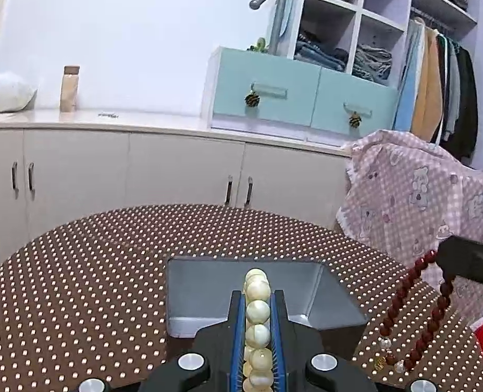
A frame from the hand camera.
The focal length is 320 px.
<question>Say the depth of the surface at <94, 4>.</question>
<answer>114.5 cm, roughly.</answer>
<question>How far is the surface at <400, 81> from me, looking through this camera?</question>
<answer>115.5 cm.</answer>
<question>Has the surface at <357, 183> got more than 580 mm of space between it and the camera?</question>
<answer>yes</answer>
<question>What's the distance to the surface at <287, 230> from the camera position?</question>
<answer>About 50.4 cm from the camera.</answer>
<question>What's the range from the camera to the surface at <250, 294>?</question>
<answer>11.6 cm.</answer>
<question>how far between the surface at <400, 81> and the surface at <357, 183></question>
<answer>About 49.0 cm apart.</answer>
